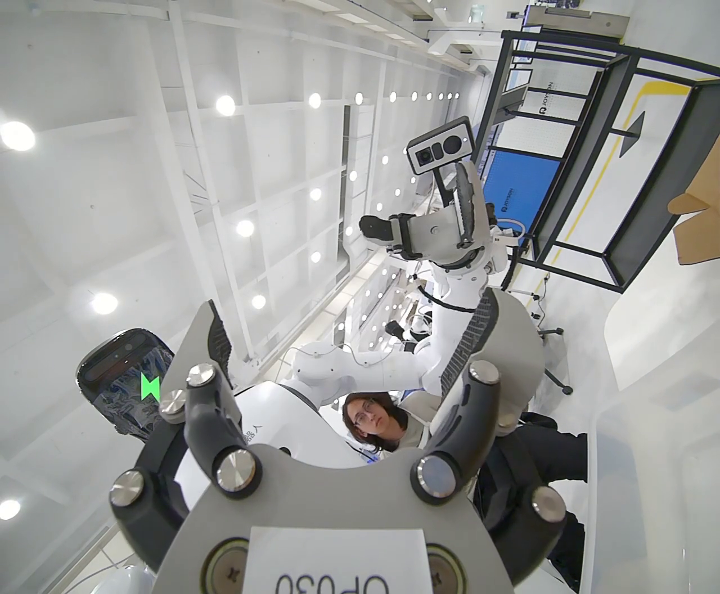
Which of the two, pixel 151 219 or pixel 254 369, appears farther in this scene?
pixel 254 369

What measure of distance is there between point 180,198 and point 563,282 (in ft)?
13.270

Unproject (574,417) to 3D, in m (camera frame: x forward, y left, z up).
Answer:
(1.639, -1.473, -0.801)

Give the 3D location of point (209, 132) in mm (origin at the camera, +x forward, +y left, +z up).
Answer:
(3047, 1515, 1790)

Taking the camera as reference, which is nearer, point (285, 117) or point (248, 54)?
point (248, 54)

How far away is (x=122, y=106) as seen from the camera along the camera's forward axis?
242.5 centimetres

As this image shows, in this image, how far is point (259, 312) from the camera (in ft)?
14.255

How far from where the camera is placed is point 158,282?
3211 millimetres

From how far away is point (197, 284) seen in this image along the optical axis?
11.629ft

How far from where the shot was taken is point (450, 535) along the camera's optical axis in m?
0.049

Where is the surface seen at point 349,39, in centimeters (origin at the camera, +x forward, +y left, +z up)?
(403.8, -9.2, 389.7)

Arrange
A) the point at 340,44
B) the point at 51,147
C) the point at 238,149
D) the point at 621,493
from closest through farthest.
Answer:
the point at 621,493, the point at 51,147, the point at 238,149, the point at 340,44

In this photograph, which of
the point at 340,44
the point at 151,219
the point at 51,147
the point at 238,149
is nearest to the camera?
the point at 51,147

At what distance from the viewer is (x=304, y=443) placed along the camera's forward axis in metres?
0.410

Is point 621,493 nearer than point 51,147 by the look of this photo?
Yes

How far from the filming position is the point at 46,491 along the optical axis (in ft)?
8.831

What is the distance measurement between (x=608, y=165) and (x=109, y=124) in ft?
14.778

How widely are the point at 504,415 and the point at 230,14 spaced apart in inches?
170.04

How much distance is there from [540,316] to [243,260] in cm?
374.9

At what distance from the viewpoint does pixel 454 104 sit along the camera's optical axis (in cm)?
588.5

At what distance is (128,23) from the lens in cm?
222.6

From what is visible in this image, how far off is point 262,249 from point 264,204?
64.1cm

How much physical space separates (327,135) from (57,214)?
3.465 m
